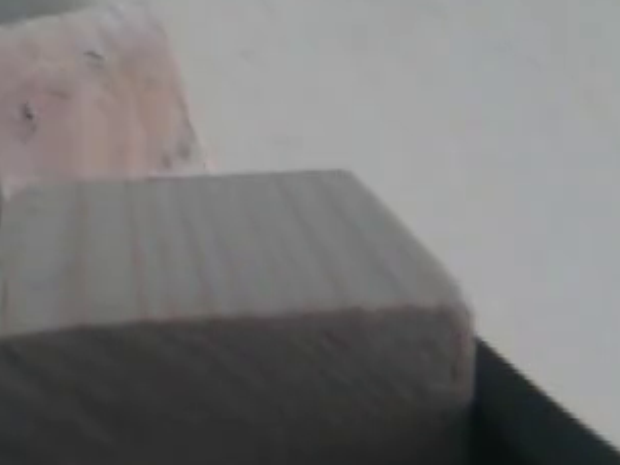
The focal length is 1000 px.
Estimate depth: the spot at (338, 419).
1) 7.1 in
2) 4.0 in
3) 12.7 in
2) 4.0 in

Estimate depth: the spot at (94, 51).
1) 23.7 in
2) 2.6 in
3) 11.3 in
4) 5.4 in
3) 11.3 in

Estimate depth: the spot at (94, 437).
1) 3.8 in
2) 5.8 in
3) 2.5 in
1) 3.8 in

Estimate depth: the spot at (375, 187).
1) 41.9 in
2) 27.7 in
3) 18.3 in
3) 18.3 in

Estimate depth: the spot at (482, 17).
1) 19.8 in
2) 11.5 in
1) 19.8 in

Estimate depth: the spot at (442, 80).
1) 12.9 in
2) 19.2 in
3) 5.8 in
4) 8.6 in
2) 19.2 in

